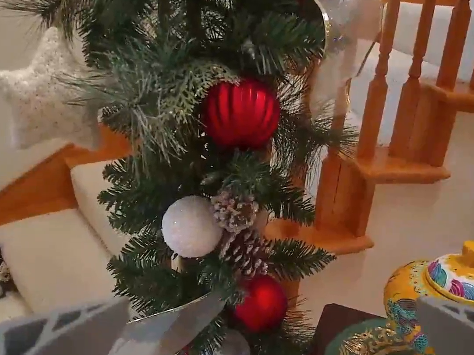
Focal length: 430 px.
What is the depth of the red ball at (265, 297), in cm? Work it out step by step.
Physical size ≈ 7.5 cm
Edges: (249, 331), (275, 278)
Size in pixels = √((275 - 249)² + (331 - 278)²) = 59 px
Distance = focal length · physical size / size in pixels = 430 · 7.5 / 59 = 54.7 cm
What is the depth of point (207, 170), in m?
0.467
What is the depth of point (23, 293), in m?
1.428
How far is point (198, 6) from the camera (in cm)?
40.6
